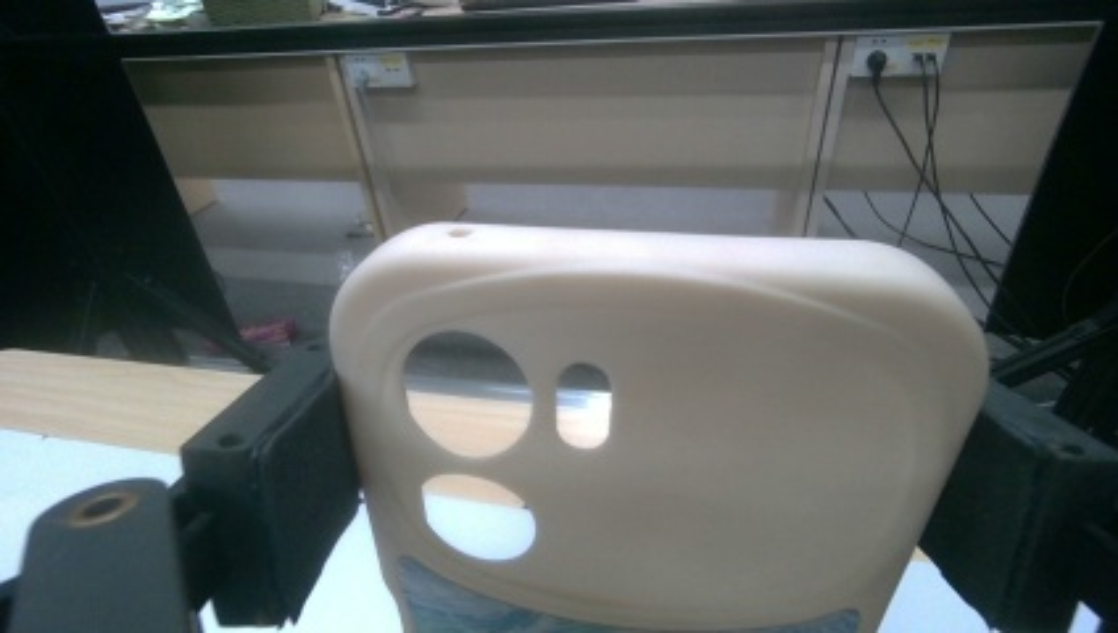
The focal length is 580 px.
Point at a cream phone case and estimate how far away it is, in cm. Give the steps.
Location: (660, 436)
Opposite edges: (352, 427), (969, 427)
Size in the image = 969 - 352 = 617 px
True size ≈ 8.0 cm
Distance = focal length · true size / size in the image = 580 · 8.0 / 617 = 7.5 cm
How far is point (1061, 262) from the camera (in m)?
1.027
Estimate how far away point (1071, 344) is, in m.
0.997
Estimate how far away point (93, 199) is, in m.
1.204
